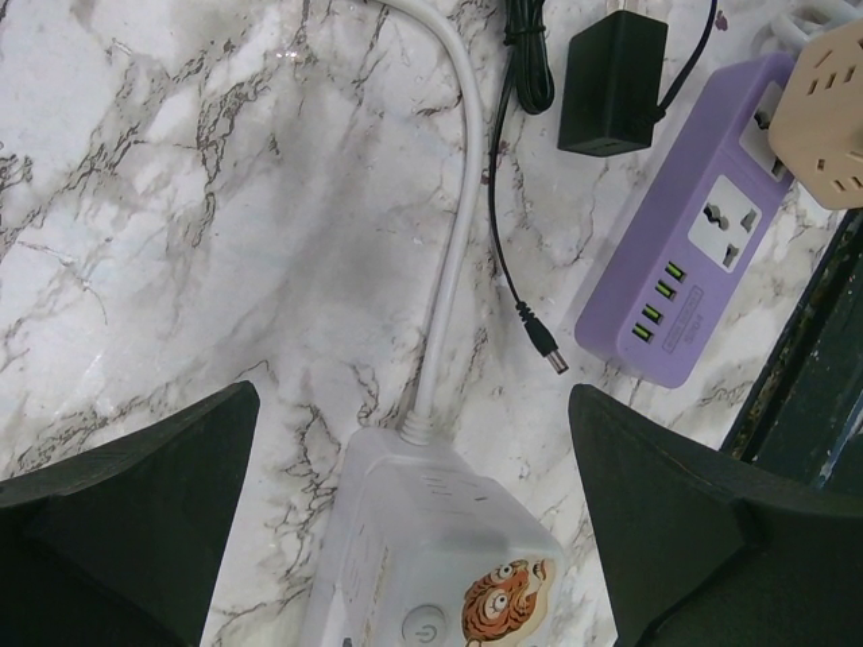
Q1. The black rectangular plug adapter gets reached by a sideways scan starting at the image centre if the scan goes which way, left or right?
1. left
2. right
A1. 2.

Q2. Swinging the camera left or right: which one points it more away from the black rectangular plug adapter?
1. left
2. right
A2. 1.

